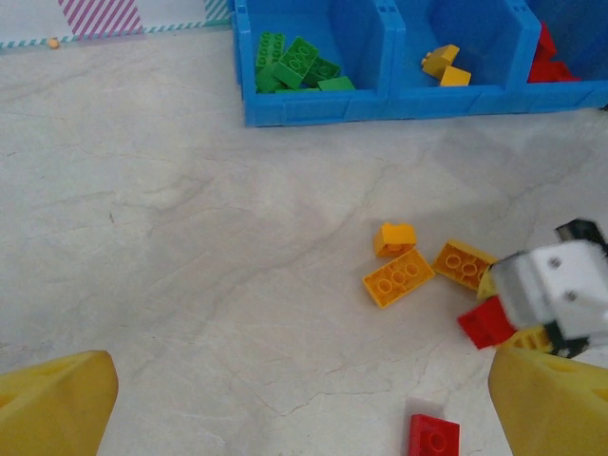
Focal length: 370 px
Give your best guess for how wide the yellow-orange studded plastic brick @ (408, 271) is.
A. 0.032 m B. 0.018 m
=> A.
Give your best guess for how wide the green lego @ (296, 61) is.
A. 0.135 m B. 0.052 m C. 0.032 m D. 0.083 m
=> C.
